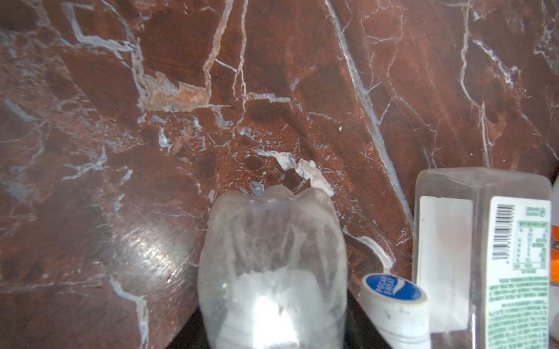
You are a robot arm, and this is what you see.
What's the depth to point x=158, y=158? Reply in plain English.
In this image, the depth of point x=158, y=158 is roughly 102 mm.
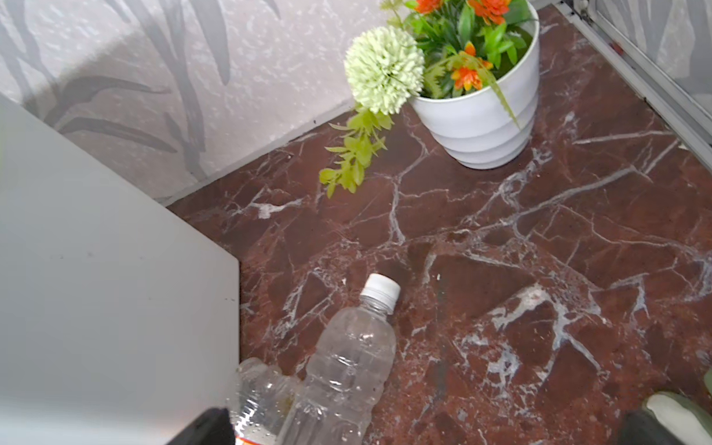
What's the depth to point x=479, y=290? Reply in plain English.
In this image, the depth of point x=479, y=290 is roughly 336 mm.
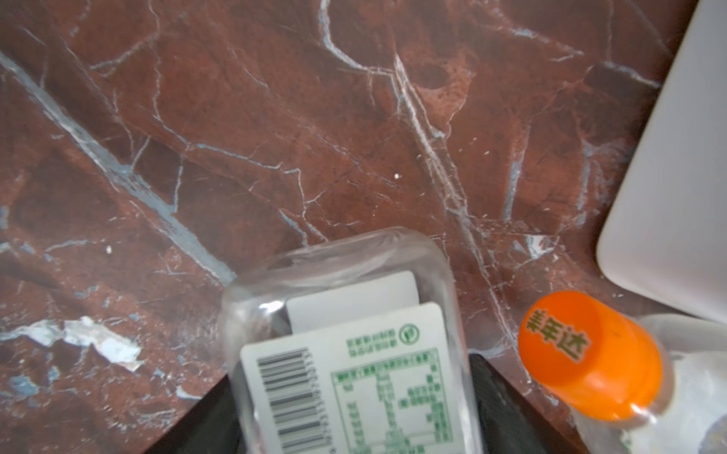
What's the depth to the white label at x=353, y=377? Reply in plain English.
In this image, the depth of the white label at x=353, y=377 is roughly 65 mm.
